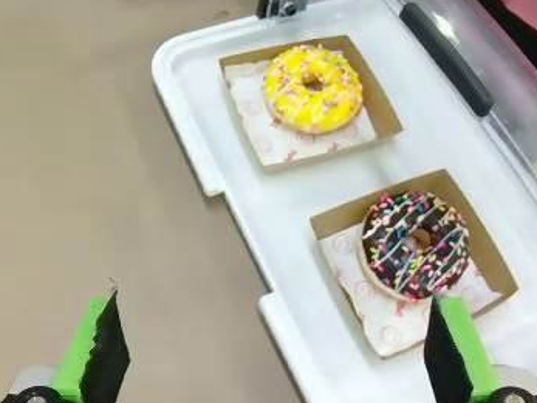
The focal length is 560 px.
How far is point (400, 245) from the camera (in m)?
0.44
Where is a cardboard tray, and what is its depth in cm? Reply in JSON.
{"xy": [440, 183], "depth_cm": 49.3}
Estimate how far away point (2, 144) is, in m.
0.50
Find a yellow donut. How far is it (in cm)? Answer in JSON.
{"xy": [313, 87], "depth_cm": 53.0}
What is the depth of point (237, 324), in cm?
43.4
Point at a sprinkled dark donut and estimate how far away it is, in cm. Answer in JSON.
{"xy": [415, 237], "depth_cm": 44.3}
